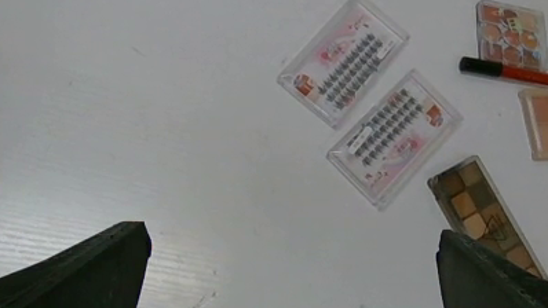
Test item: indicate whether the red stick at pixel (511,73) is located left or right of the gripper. Right
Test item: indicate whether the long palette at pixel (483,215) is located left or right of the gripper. Right
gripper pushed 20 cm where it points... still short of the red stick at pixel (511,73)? Yes
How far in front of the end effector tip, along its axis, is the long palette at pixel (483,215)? 18.7 cm
